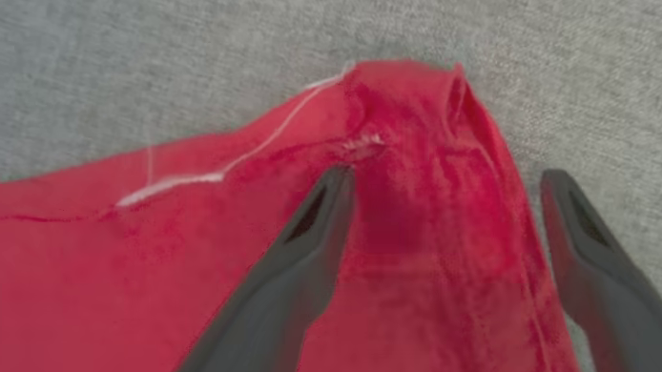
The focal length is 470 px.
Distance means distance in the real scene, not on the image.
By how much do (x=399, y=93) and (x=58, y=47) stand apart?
0.08 m

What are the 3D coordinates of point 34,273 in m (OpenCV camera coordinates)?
(-0.071, 0.021, 0.131)

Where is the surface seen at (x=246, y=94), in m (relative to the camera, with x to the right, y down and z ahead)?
(-0.019, -0.021, 0.113)

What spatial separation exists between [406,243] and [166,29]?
74 millimetres

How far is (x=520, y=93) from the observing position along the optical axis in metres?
0.10

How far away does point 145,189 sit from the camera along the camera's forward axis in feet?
0.40

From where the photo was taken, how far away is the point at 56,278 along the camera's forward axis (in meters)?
0.13

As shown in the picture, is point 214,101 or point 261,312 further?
point 214,101

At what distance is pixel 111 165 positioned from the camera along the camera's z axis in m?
0.12

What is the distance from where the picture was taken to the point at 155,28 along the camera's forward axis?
0.367 ft

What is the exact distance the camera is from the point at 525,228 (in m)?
0.10

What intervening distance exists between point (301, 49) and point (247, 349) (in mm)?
66

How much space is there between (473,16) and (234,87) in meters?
0.06

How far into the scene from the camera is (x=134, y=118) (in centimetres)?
11.6

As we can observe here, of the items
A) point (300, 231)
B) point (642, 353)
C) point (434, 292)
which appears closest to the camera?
point (642, 353)

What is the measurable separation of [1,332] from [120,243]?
3.9 centimetres

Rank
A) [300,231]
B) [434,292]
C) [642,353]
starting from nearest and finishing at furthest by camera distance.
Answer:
[642,353]
[300,231]
[434,292]

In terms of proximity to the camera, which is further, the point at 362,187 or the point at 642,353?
the point at 362,187

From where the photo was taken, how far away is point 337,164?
110 millimetres

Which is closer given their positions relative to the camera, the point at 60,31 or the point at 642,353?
the point at 642,353

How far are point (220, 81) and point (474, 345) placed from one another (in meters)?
0.09

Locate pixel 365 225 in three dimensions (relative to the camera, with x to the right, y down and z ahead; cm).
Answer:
(0.8, 0.9, 11.3)

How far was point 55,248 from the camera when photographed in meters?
0.13
